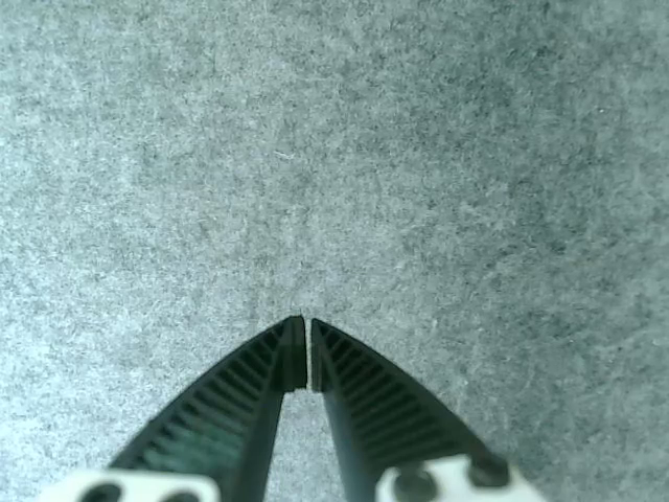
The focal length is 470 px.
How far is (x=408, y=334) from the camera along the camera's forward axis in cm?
23.8

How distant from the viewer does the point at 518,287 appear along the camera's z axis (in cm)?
23.2

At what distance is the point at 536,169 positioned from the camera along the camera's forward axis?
0.22 meters

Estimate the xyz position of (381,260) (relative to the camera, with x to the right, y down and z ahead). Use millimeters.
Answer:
(24, 4, 230)

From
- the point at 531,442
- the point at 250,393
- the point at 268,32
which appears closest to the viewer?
the point at 250,393

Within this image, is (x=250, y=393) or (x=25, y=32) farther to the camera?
(x=25, y=32)

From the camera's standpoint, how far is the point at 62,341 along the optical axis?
9.48 inches

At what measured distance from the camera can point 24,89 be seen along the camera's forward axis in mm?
213

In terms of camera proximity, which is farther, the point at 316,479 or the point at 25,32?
the point at 316,479

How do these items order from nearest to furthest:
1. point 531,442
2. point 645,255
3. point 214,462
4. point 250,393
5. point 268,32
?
point 214,462
point 250,393
point 268,32
point 645,255
point 531,442

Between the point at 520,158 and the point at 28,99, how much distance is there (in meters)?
0.23

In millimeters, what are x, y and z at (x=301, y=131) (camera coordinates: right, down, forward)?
(-14, -55, 215)

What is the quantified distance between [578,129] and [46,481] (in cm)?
33.0

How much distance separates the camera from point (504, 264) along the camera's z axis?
0.23 meters

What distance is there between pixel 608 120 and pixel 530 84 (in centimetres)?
4.0

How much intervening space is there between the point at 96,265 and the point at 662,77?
27.6 centimetres

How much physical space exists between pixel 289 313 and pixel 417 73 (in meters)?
0.13

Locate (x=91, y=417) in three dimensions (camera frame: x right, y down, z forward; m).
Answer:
(-0.128, 0.088, 0.251)

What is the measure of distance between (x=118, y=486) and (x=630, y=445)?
272 millimetres

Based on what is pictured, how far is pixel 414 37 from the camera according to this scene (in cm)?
20.7

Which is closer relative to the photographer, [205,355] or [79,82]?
[79,82]

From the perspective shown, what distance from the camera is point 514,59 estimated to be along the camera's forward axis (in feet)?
0.69

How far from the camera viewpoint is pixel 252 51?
208 millimetres
